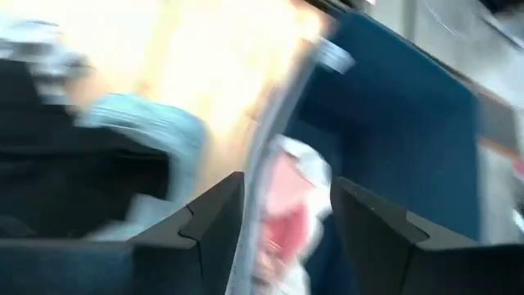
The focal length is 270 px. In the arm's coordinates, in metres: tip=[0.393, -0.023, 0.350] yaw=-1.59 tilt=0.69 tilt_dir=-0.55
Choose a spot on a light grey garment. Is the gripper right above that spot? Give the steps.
Light grey garment: pixel (157, 124)
Spot straight below the gripper: (181, 205)
Offset right in the image ~ -0.048 m
Offset up in the image ~ 0.113 m
Image right, in the arm's axes = (cos(yaw), sin(yaw)) = (cos(-1.59), sin(-1.59)) = (-0.019, -1.000)
Image up, in the arm's axes = (-sin(yaw), cos(yaw)) = (1.000, -0.019)
Move = offset right * image right + offset up * image up = -0.048 * (-0.019, -1.000) + 0.113 * (1.000, -0.019) = (0.114, 0.046) m
New position = tip + move = (0.393, -0.023) + (0.114, 0.046) = (0.507, 0.023) m
Distance to move = sqrt(0.114**2 + 0.046**2) = 0.123 m
Lined up (within 0.02 m)? 0.123 >= 0.02, so no
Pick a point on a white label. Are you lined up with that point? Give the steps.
White label: pixel (336, 57)
Spot straight below the gripper: (181, 205)
Offset right in the image ~ 0.160 m
Offset up in the image ~ 0.188 m
Image right, in the arm's axes = (cos(yaw), sin(yaw)) = (cos(-1.59), sin(-1.59)) = (-0.019, -1.000)
Image up, in the arm's axes = (-sin(yaw), cos(yaw)) = (1.000, -0.019)
Move = offset right * image right + offset up * image up = 0.160 * (-0.019, -1.000) + 0.188 * (1.000, -0.019) = (0.185, -0.164) m
New position = tip + move = (0.393, -0.023) + (0.185, -0.164) = (0.578, -0.187) m
Distance to move = sqrt(0.185**2 + (-0.164)**2) = 0.247 m
Lined up (within 0.02 m)? 0.247 >= 0.02, so no
